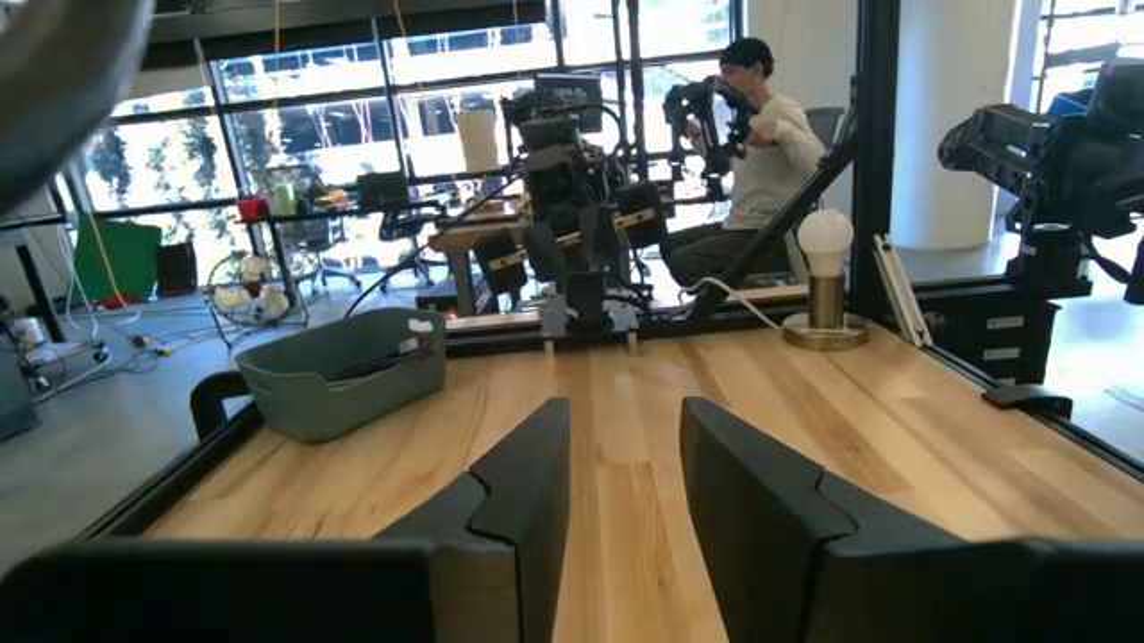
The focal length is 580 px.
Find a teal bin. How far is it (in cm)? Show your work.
Pixel: (315, 400)
Edge pixels: (259, 405), (444, 341)
Size in pixels = √((444 − 259)² + (405 − 341)²) = 196 px
Actual size ≈ 19.7 cm
Distance from the camera = focal length × actual size / size in pixels = 580 × 19.7 / 196 = 58.3 cm
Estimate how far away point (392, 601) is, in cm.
3.6
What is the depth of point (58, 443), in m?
2.680
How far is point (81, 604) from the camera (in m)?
0.036
